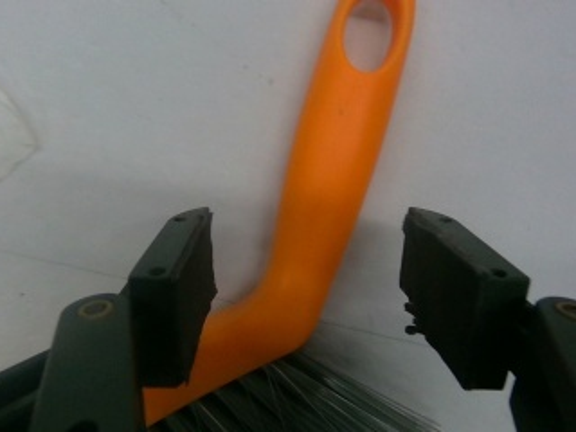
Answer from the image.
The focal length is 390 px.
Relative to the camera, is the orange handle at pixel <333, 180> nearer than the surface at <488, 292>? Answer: no
